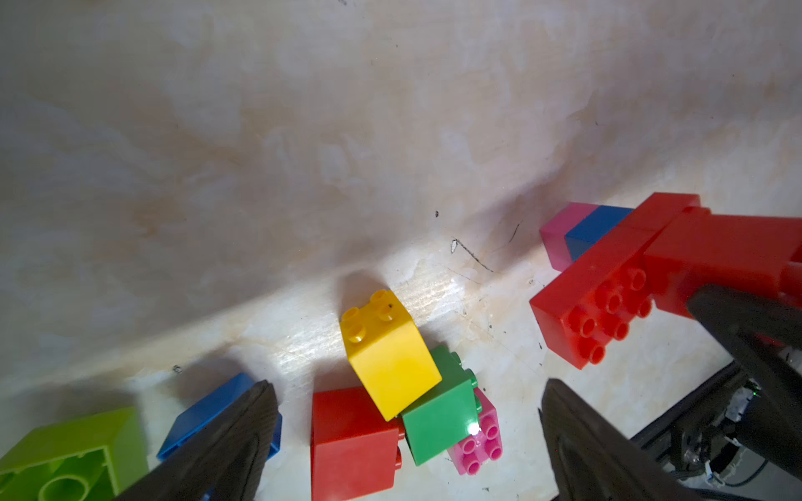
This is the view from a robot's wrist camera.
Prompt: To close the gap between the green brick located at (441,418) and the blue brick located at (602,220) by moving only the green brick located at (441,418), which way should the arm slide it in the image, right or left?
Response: right

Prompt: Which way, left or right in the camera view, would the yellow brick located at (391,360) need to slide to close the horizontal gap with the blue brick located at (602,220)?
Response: right

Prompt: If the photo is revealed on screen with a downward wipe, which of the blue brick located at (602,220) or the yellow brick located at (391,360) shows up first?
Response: the blue brick

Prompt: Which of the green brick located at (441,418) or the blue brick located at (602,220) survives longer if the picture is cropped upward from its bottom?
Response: the blue brick

